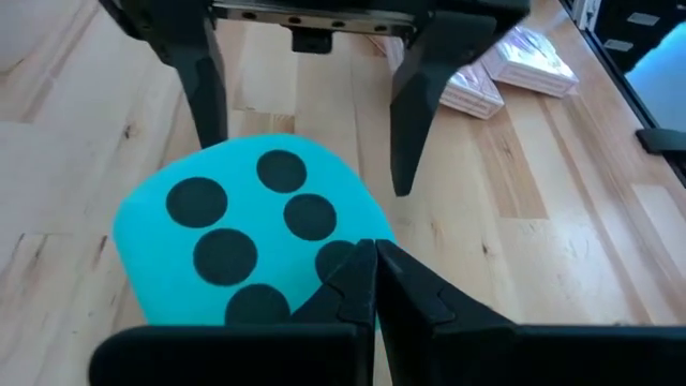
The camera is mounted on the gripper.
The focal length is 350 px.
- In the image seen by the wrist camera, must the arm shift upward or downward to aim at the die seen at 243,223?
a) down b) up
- b
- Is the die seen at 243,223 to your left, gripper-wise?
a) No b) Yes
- b
